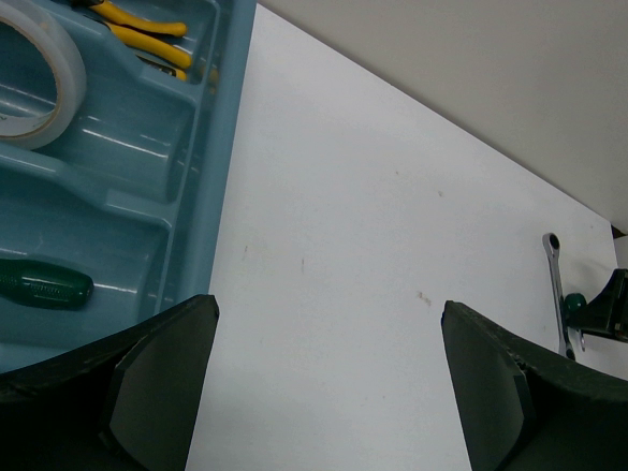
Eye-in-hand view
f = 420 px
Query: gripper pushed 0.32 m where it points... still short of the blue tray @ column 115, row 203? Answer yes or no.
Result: no
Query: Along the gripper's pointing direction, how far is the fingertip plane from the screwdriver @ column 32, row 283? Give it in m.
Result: around 0.087 m
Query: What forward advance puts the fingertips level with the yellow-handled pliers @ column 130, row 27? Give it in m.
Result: around 0.338 m
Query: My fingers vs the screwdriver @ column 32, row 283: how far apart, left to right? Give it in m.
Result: left: 0.209 m
